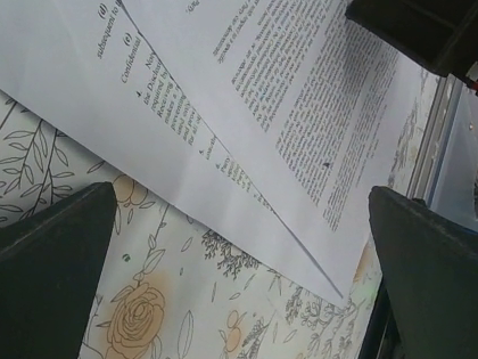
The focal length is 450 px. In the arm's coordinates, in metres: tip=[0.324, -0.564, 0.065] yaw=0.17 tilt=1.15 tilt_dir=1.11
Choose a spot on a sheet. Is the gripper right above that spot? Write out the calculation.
Sheet: pixel (31, 16)
Going straight down, the gripper lands at: (162, 184)
Error right in the picture: about -0.052 m
Error up in the picture: about 0.055 m
Picture right, in the arm's axes = (cos(yaw), sin(yaw)) = (cos(0.17), sin(0.17)) = (0.986, 0.169)
Picture up, in the arm's axes = (-sin(yaw), cos(yaw)) = (-0.169, 0.986)
Move = error right * picture right + error up * picture up = -0.052 * (0.986, 0.169) + 0.055 * (-0.169, 0.986) = (-0.061, 0.045) m
Target = tip + move = (0.324, -0.564) + (-0.061, 0.045) = (0.263, -0.519) m
Distance to move = sqrt((-0.061)^2 + 0.045^2) = 0.076 m
Lined up (within 0.02 m)? 0.076 >= 0.02, so no
